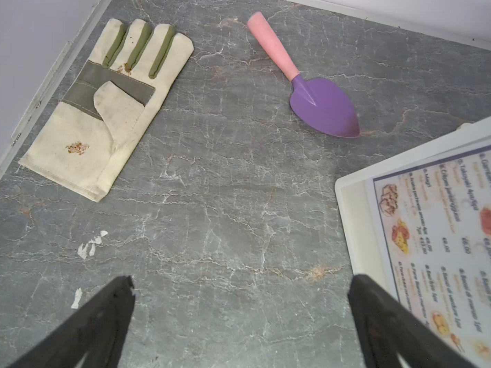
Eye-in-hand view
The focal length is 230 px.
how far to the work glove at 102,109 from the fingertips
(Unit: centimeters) 31.5cm
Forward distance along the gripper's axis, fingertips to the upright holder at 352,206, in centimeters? 13.9cm
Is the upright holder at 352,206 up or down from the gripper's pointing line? down
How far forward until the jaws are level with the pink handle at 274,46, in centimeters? 29.4cm
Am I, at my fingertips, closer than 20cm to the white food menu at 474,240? yes
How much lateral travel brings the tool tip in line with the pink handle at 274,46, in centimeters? right 5.5cm
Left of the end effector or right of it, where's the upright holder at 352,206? right
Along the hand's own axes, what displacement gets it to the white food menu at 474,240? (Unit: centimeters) right 14.9cm, down 2.0cm and forward 4.5cm
